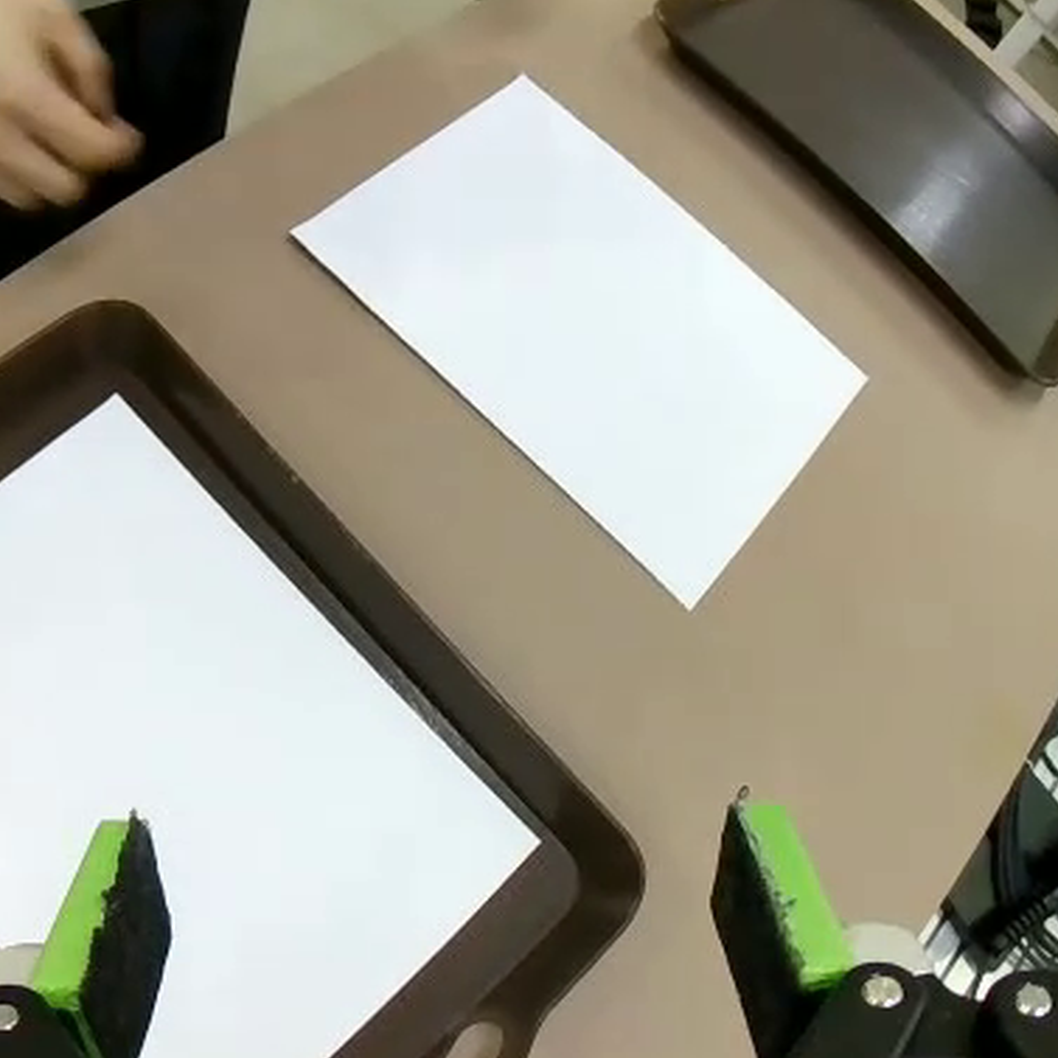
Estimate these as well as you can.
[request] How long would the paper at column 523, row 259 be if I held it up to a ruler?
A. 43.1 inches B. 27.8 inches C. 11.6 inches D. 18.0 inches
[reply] C
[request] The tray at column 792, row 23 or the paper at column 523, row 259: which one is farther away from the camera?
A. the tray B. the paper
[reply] A
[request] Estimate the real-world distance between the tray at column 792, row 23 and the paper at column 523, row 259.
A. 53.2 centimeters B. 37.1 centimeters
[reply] B
